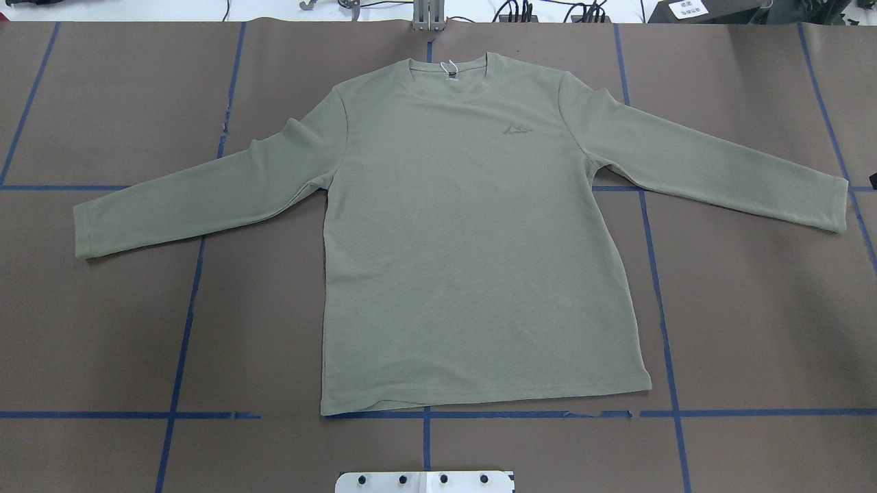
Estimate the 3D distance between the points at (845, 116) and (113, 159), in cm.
144.7
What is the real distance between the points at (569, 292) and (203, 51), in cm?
89.1
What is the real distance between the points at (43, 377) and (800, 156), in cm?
139.9
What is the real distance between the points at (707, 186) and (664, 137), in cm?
12.6
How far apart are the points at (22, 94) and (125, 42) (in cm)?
21.9
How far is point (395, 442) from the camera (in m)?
0.739
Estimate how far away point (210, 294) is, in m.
0.823
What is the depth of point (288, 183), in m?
0.898
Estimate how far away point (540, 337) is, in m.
0.798
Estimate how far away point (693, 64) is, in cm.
101.1
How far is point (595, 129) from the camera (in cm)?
94.1
